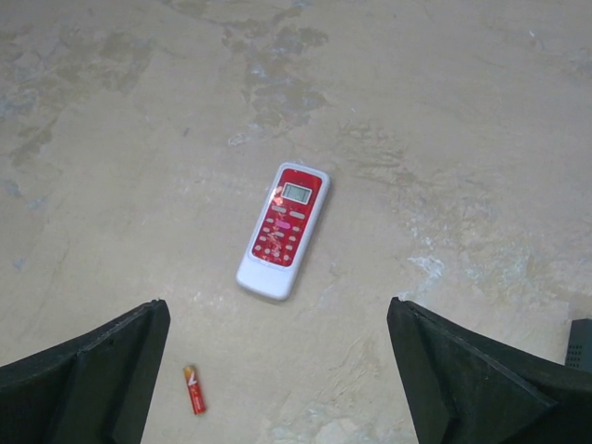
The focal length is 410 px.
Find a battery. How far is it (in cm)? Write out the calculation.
Pixel: (192, 379)
Edges: (188, 366), (201, 413)
Span in pixels = sqrt((201 - 188)^2 + (413 - 366)^2) = 49 px
True span ≈ 4.3 cm
Distance from the camera = focal length * true span / span in pixels = 410 * 4.3 / 49 = 36.0 cm
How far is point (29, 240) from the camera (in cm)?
44.5
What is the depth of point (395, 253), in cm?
38.5
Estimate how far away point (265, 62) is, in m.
0.465
